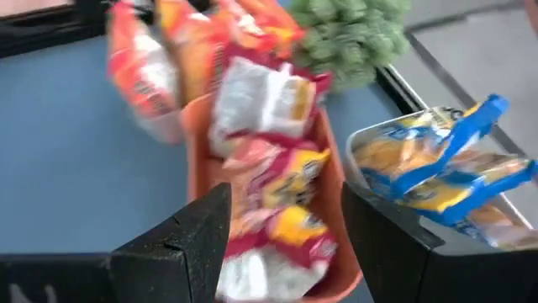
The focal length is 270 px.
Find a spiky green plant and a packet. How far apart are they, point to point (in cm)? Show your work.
Spiky green plant: at (354, 41), depth ~ 29.2 cm
Packet: at (143, 72), depth ~ 26.8 cm
Difference across the image ~ 21.9 cm
Depth difference = 29.2 - 26.8 = 2.4 cm
Total distance = sqrt(difference across the image**2 + depth difference**2) = sqrt(21.9**2 + 2.4**2) = 22.0 cm
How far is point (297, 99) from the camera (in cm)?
25.2
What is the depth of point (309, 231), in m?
0.190
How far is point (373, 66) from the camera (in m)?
0.316
